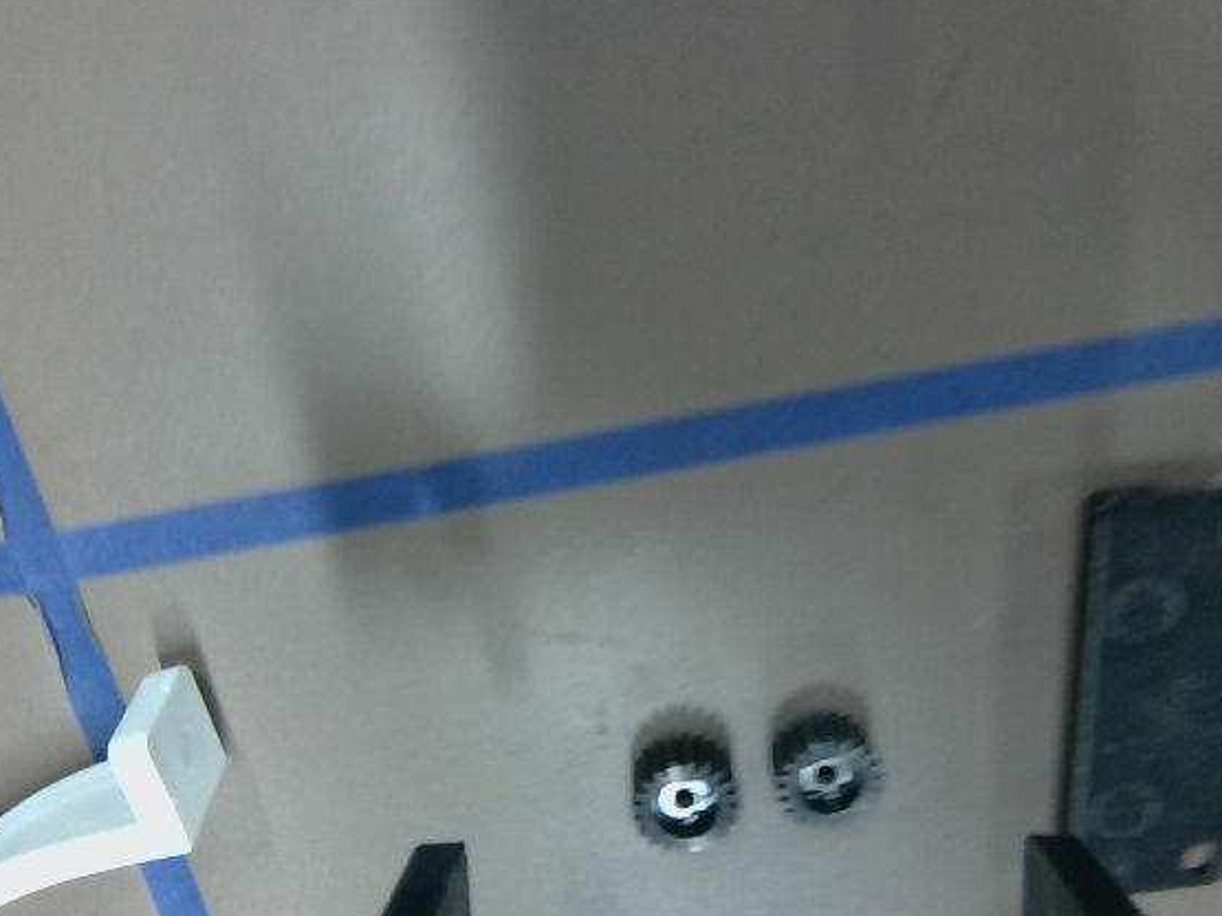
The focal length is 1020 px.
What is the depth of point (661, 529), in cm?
19.3
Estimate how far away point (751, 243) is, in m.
0.18
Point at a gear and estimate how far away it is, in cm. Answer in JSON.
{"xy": [683, 780], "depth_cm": 20.4}
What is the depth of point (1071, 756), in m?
0.21
